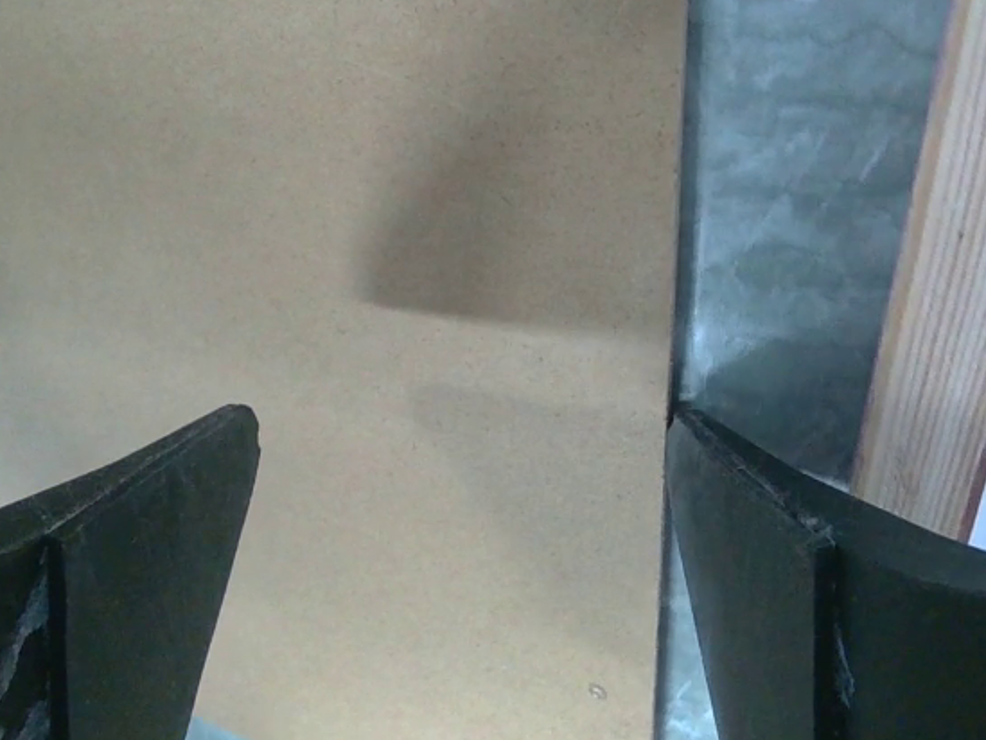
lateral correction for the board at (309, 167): left
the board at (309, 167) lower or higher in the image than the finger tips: higher
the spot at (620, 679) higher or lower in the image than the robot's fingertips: lower
